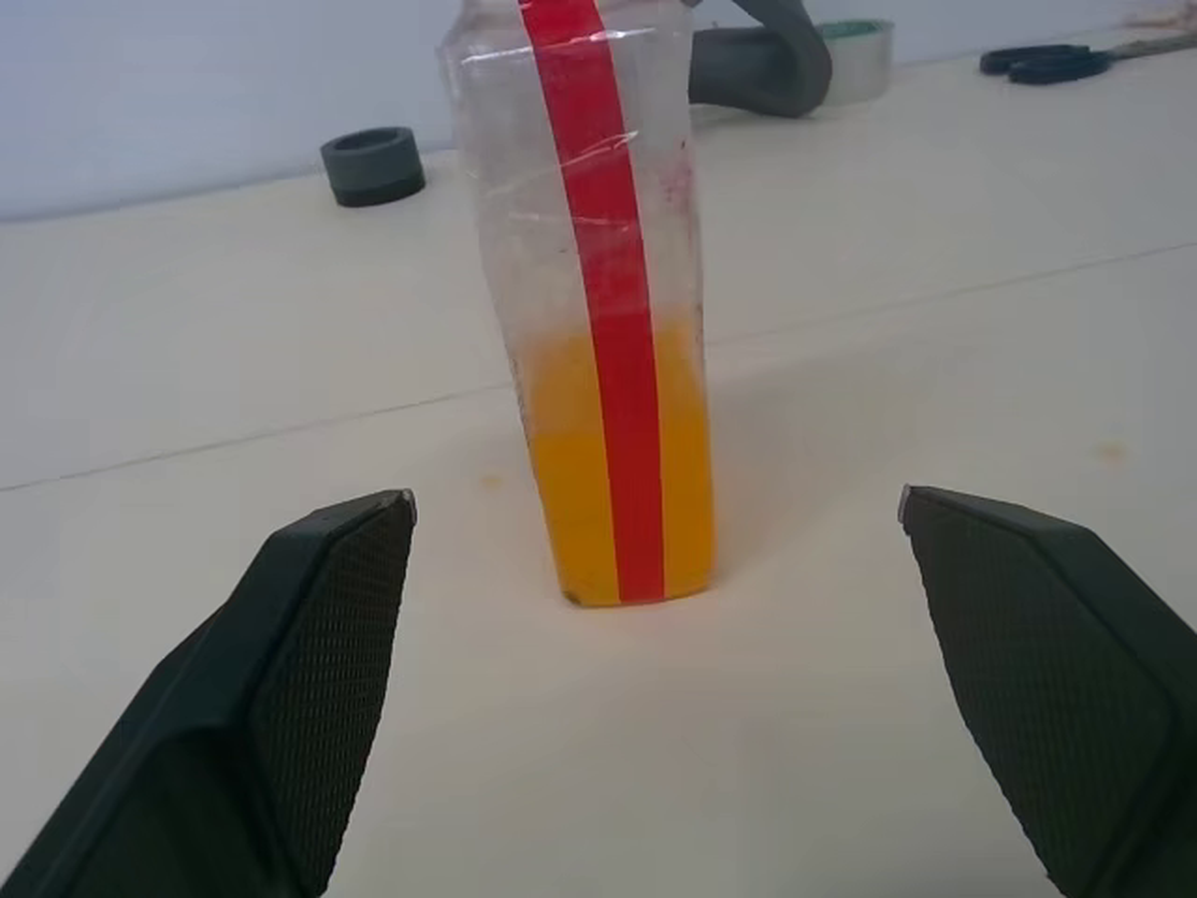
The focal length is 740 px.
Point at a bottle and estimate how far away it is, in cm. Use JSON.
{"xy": [571, 107], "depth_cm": 12.1}
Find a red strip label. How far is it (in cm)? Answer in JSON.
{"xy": [567, 28], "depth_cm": 11.6}
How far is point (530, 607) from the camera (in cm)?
19.5
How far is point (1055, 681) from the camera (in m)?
0.070
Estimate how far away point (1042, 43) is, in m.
0.620
